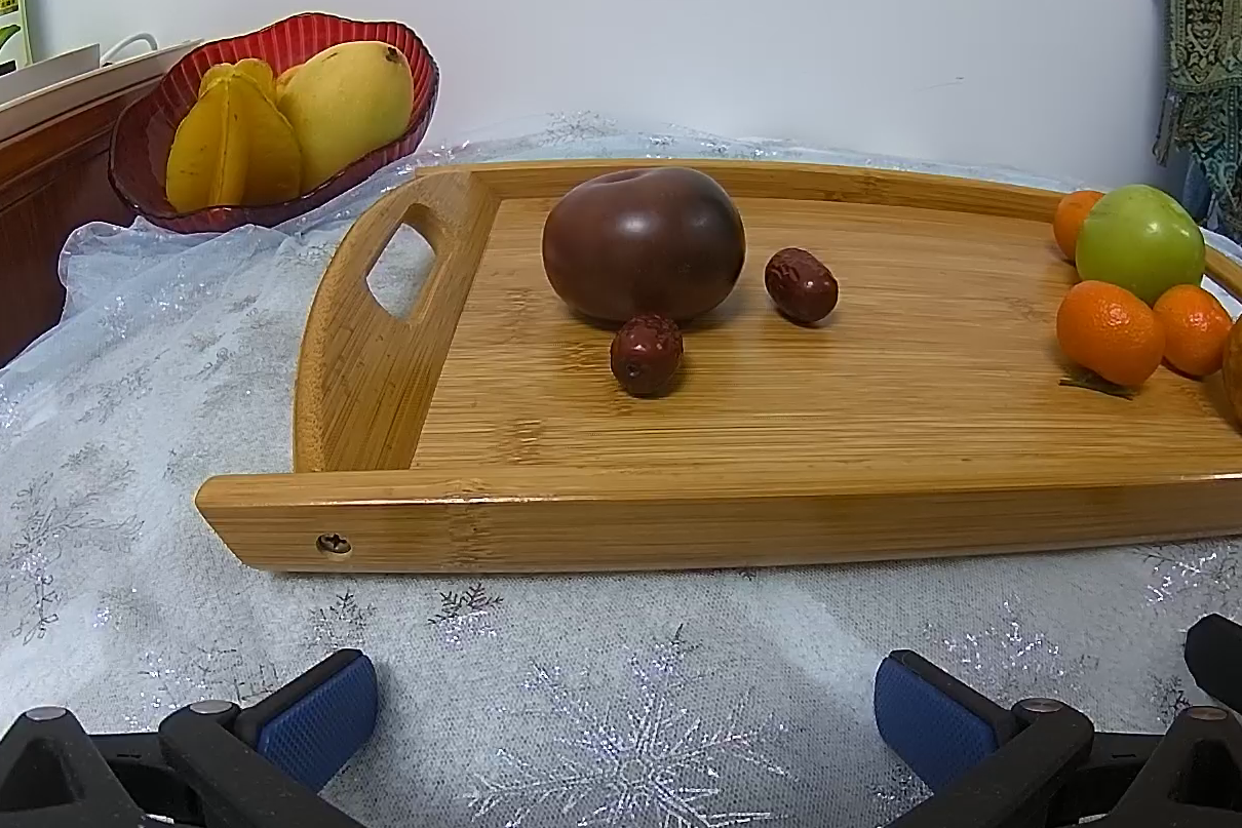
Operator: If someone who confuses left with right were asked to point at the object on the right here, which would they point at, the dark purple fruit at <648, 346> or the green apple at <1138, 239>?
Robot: the dark purple fruit
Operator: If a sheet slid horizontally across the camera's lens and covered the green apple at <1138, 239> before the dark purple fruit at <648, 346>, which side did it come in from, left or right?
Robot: right
